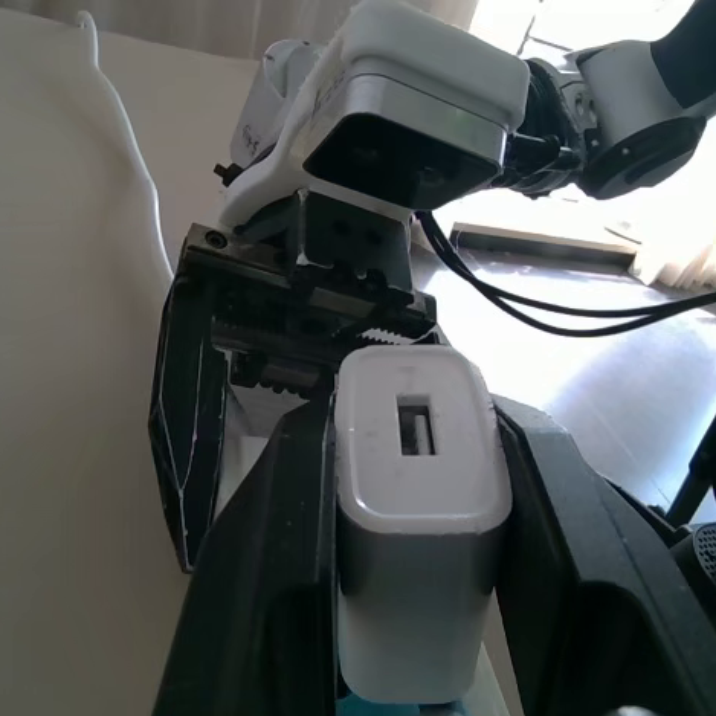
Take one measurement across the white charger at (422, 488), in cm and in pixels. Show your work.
Physical size ≈ 5.6 cm
Edge pixels: (420, 346), (427, 703)
Size in pixels = √((427 - 420)² + (703 - 346)²) = 357 px
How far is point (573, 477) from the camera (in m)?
0.072
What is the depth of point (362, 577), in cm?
7.6
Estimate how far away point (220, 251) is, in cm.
15.4
